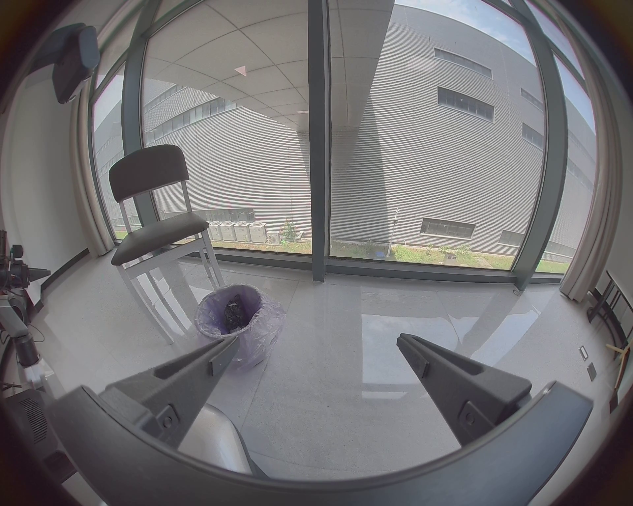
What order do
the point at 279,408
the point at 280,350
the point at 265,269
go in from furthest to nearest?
the point at 265,269
the point at 280,350
the point at 279,408

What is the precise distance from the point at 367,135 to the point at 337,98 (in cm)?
22.9

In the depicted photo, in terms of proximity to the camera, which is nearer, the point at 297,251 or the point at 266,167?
the point at 266,167

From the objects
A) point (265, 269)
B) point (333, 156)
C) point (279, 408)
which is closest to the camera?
point (279, 408)

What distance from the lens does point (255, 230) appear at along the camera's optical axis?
105.1 cm

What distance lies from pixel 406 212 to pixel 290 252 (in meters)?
0.714

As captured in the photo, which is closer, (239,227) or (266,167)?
(266,167)

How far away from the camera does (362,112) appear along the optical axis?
0.636 m

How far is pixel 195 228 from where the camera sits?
53.7 centimetres

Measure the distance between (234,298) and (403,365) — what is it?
0.660 metres

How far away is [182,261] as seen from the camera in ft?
3.684

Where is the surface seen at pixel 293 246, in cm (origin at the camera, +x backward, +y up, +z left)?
(-105.2, 4.1, 13.4)

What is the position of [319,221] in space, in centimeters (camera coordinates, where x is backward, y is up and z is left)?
(-77.8, 14.2, -2.0)

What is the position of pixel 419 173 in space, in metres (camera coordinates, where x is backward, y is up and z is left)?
(-0.716, 0.389, -0.514)

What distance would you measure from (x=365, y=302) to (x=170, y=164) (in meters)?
1.171

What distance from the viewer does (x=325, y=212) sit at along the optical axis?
0.762m

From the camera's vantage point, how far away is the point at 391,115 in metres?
0.616

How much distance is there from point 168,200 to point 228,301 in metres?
1.145

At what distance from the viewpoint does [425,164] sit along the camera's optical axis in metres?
0.686

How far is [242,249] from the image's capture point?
1142mm

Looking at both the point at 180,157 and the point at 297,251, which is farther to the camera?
the point at 297,251

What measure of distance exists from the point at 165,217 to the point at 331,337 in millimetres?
1563

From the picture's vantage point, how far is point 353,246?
38.51 inches
